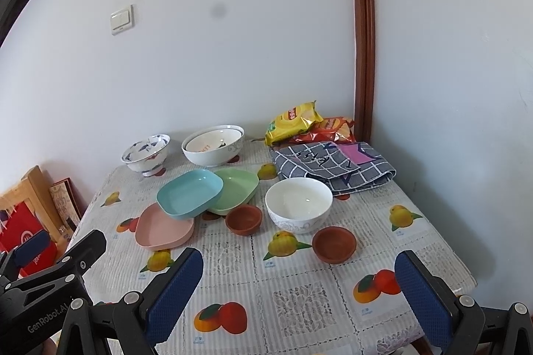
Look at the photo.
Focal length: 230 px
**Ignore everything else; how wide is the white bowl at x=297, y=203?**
118 mm

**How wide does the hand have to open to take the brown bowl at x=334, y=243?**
My estimate is 72 mm.

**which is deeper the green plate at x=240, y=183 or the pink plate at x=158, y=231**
The green plate.

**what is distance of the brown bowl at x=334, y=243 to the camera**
Depth: 369 mm.

